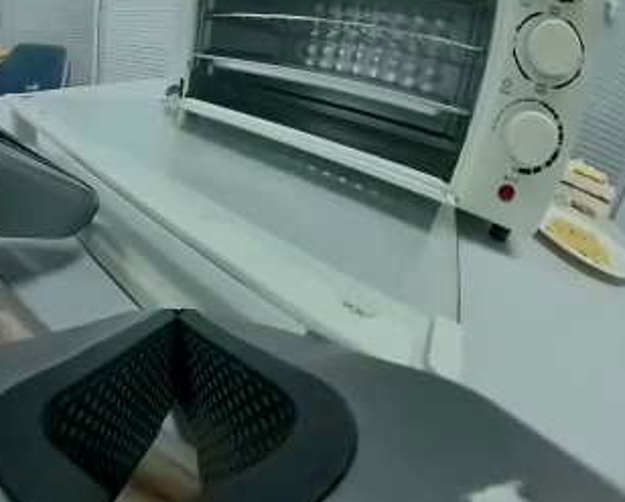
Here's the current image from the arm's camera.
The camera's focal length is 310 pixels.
Tell me how far into the scene the oven at pixel (386,41) sits, measured from the camera.
16.3 in
Estimate the distance from the camera to pixel (72,53).
37.3 in
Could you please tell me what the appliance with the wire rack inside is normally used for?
It is normally used for baking, toasting or heating food.
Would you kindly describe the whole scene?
A white toaster oven sits on a light-coloured table with its door folded down. A plate of yellowish food is on the right, and a dark chair and window blinds are in the background. Dark gripper fingers with a perforated texture are in the foreground.
Pixel (3,78) — depth?
21.2 in
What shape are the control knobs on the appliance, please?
Round
Find the distance between the oven at pixel (386,41) and pixel (3,78).
45.1 in
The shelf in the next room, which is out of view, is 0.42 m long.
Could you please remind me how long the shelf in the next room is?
0.42 m
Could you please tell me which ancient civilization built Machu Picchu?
The Inca
